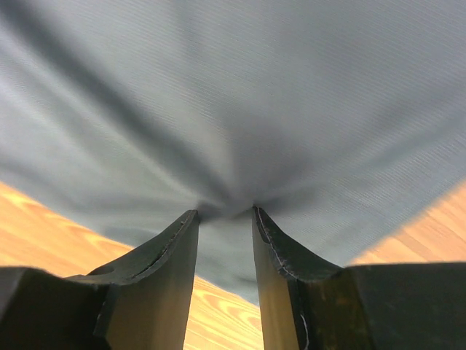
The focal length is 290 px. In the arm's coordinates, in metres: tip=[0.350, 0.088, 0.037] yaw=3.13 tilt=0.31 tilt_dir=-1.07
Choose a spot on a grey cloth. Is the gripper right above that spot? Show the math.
Grey cloth: at (316, 111)
Where the gripper would land: (227, 203)
Gap right in the picture ≈ 0.039 m
Gap up in the picture ≈ 0.055 m
Picture right, in the arm's axes = (cos(yaw), sin(yaw)) = (cos(3.13), sin(3.13)) = (-1.000, 0.012)
Picture up, in the arm's axes = (-sin(yaw), cos(yaw)) = (-0.012, -1.000)
Move = gap right · picture right + gap up · picture up = 0.039 · (-1.000, 0.012) + 0.055 · (-0.012, -1.000) = (-0.040, -0.055) m
Target = tip + move = (0.350, 0.088) + (-0.040, -0.055) = (0.310, 0.033) m
Length of the move = √((-0.040)² + (-0.055)²) = 0.068 m
Lined up (within 0.02 m)? 0.068 ≥ 0.02, so no
